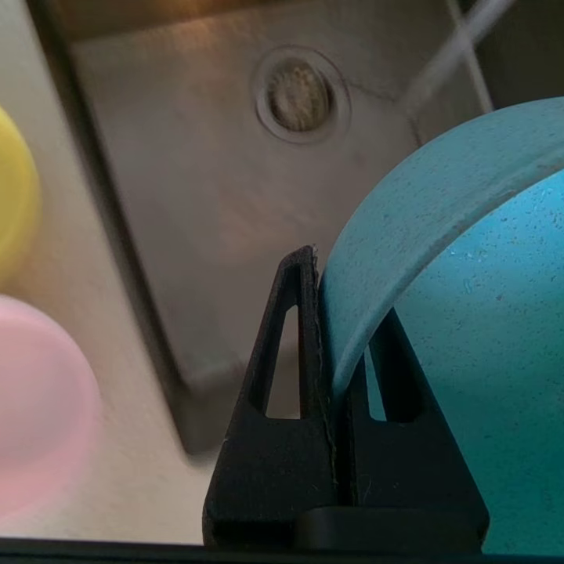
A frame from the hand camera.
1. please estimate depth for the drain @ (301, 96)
About 62.1 centimeters from the camera.
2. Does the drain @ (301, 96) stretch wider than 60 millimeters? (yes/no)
yes
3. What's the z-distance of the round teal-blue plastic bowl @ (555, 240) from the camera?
Approximately 14.3 centimeters.
